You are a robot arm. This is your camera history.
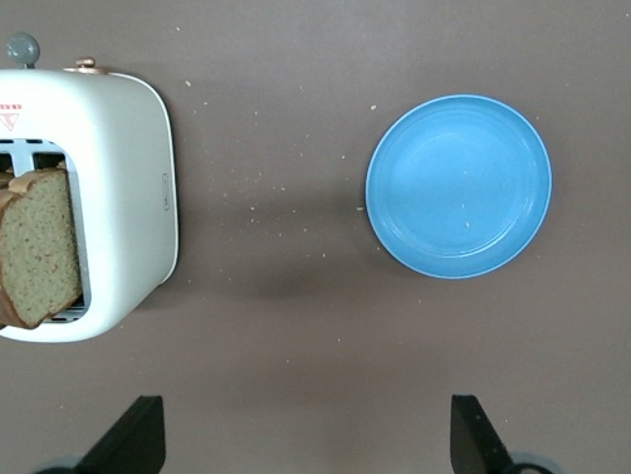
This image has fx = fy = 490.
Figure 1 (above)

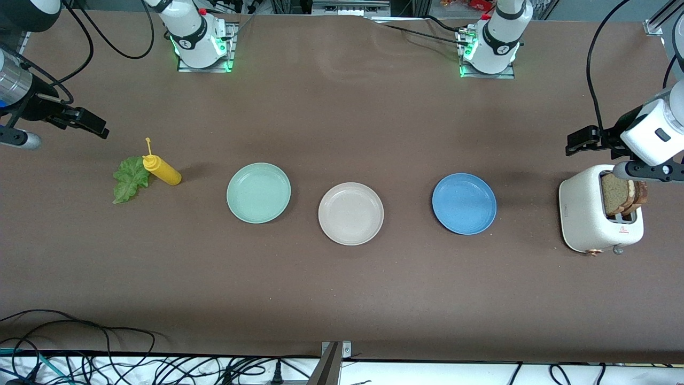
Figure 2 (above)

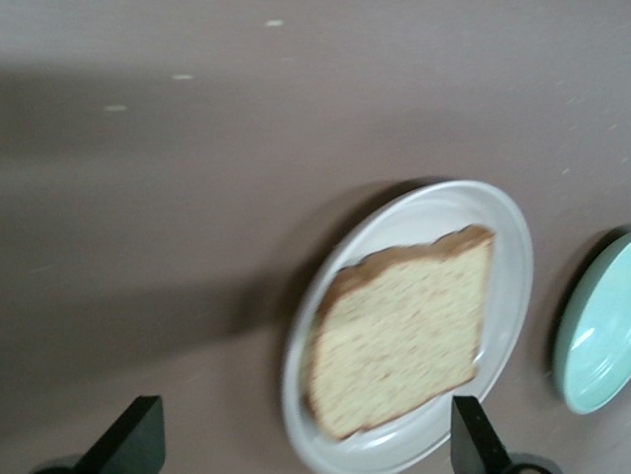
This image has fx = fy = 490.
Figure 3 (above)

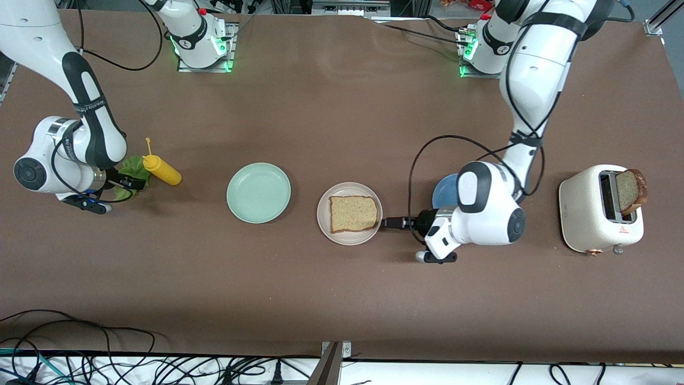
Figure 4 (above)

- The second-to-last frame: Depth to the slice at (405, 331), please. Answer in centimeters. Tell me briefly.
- Depth: 29.8 cm.
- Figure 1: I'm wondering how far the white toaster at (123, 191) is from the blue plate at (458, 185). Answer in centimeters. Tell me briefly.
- 33.7 cm
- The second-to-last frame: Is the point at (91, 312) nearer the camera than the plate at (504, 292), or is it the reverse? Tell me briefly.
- The closer one is the point at (91, 312).
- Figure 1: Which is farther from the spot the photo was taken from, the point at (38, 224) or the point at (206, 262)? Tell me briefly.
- My answer is the point at (206, 262).
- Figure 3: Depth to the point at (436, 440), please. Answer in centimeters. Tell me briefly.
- It's about 34.7 cm away.
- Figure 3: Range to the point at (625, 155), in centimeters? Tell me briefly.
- Looks like 43.2 cm.
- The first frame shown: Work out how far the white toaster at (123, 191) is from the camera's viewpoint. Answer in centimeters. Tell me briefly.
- It's 40.9 cm away.
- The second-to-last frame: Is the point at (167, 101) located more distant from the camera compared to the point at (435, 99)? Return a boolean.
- False
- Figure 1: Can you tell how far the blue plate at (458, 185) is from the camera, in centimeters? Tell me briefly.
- 52.6 cm or so.
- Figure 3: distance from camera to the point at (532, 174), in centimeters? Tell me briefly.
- 35.8 cm.
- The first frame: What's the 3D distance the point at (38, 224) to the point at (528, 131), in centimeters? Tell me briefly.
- ~45.5 cm
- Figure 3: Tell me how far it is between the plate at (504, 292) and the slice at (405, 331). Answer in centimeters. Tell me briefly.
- Around 9.9 cm.
